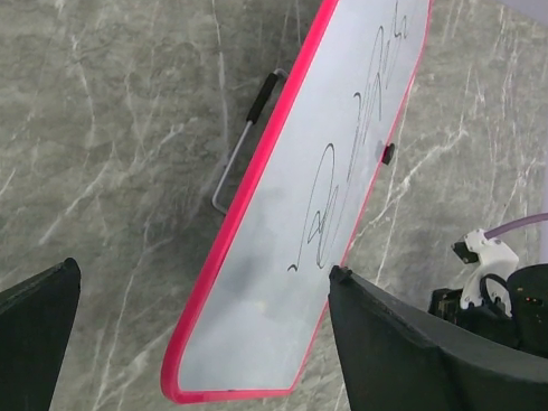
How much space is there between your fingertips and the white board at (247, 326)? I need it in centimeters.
9.3
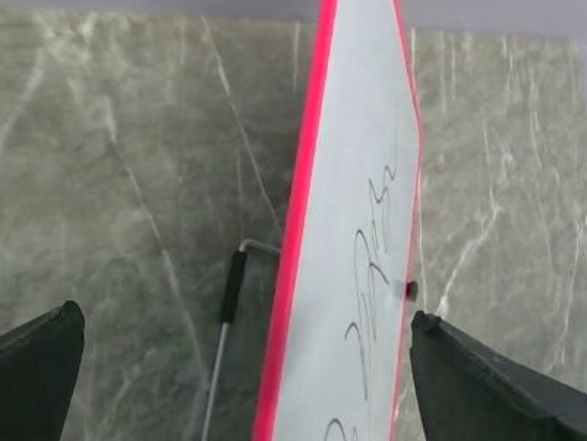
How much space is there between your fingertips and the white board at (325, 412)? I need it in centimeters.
12.4
